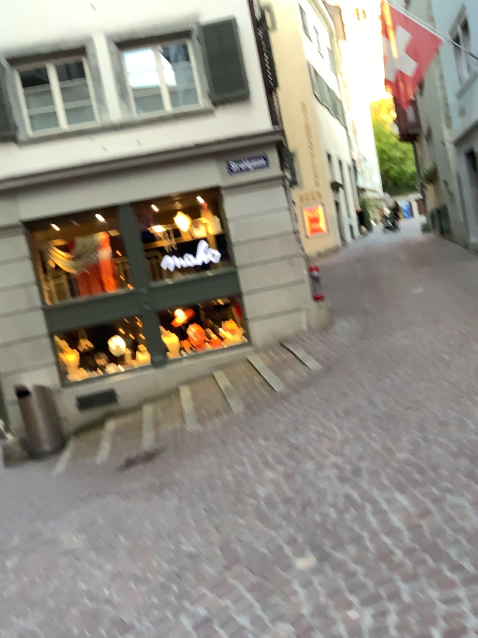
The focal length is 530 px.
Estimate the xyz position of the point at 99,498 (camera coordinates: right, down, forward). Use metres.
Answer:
(-1.29, 1.73, 4.97)

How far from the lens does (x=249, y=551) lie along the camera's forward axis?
3.13 m

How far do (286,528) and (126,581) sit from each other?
40.1 inches

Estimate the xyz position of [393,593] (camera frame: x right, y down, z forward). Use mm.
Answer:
(684, 1235, 2348)

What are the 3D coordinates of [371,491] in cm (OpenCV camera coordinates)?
(85, 114, 341)

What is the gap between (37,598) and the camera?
11.2 ft

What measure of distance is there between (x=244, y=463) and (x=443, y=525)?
2278 millimetres

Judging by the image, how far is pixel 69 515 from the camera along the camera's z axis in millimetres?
4742

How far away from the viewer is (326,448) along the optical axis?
4441 mm

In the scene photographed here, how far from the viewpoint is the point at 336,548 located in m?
2.86

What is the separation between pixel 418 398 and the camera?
493cm

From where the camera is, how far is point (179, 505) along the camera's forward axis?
425cm

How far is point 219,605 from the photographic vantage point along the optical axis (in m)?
2.66

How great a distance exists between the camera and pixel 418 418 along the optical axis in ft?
14.6
